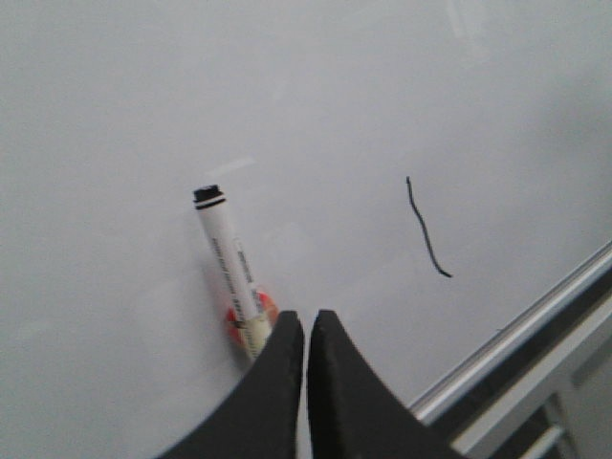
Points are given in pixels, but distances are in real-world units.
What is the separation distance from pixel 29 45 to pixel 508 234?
328 millimetres

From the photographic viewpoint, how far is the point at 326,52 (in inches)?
11.10

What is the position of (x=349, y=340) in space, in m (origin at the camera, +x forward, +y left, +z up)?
(0.096, -0.009, -0.027)

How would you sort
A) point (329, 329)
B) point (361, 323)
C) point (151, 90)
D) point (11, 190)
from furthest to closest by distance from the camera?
1. point (361, 323)
2. point (151, 90)
3. point (11, 190)
4. point (329, 329)

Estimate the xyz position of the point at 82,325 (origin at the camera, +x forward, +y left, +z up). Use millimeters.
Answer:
(223, 105, -54)

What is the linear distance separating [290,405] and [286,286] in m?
0.20

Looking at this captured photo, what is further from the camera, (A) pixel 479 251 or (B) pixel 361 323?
(A) pixel 479 251

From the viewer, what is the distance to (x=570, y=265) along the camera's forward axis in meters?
0.40

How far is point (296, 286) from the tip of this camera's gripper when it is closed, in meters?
0.16

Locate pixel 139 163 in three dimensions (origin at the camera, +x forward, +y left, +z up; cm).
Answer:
(23.2, 8.2, 2.3)

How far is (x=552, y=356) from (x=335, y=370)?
0.38 meters

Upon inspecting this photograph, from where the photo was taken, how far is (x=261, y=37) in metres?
0.26

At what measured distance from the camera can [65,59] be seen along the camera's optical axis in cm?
21.4

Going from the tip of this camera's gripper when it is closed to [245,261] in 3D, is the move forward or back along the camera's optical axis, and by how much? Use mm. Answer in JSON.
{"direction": "forward", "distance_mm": 128}

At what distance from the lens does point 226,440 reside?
0.06m

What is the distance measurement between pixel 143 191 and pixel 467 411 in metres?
0.28

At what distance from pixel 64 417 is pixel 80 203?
3.92 inches

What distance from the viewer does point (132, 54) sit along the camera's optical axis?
0.23 metres

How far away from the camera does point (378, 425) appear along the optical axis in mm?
69

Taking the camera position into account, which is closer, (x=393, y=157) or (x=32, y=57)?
(x=32, y=57)

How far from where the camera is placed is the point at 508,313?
0.36 metres

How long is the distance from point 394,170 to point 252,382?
24.5 centimetres

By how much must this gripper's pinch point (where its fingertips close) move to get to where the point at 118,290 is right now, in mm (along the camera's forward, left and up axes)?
(113, 91, -6)

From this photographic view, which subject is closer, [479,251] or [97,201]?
[97,201]

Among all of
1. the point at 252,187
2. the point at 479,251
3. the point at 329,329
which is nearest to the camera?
the point at 329,329

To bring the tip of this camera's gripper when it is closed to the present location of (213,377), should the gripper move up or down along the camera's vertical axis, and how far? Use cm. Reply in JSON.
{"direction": "down", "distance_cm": 5.7}

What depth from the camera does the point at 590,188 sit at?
0.41 meters
